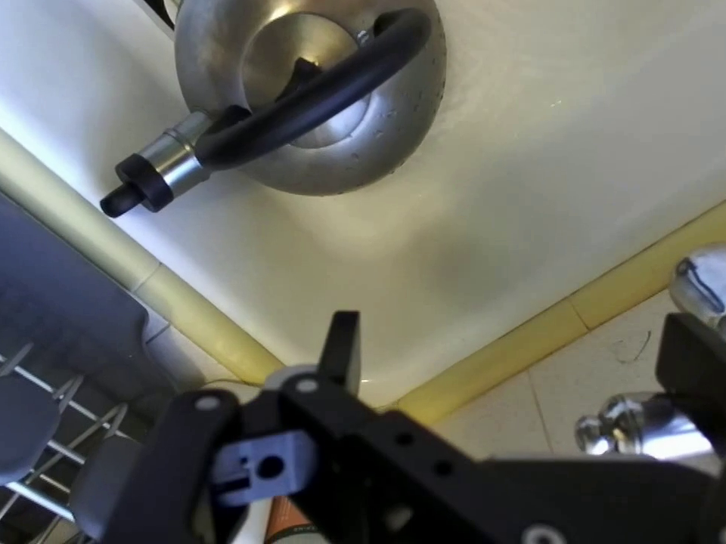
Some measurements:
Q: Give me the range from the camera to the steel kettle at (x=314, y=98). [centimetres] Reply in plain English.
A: As far as I can tell, the steel kettle at (x=314, y=98) is 24.5 cm from the camera.
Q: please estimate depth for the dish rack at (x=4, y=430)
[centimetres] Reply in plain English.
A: The camera sees the dish rack at (x=4, y=430) at a depth of 26.7 cm.
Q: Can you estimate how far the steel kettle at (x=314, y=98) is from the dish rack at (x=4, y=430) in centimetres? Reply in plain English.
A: A straight line from the dish rack at (x=4, y=430) to the steel kettle at (x=314, y=98) would be 20.8 cm long.
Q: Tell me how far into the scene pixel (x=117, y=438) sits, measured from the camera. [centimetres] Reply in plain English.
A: Pixel (x=117, y=438) lies at roughly 31.1 cm from the camera.
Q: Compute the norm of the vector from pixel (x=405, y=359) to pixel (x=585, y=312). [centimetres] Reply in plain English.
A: The distance separating pixel (x=405, y=359) and pixel (x=585, y=312) is roughly 13.9 cm.
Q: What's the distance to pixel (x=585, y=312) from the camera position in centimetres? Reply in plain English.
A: In this image, the depth of pixel (x=585, y=312) is roughly 36.9 cm.
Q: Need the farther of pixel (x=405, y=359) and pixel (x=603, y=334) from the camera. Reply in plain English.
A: As for pixel (x=405, y=359) and pixel (x=603, y=334), the farther away is pixel (x=405, y=359).
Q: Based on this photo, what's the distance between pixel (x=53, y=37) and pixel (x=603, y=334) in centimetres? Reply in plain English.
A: Taking depth into account, pixel (x=53, y=37) and pixel (x=603, y=334) are 41.7 cm apart.
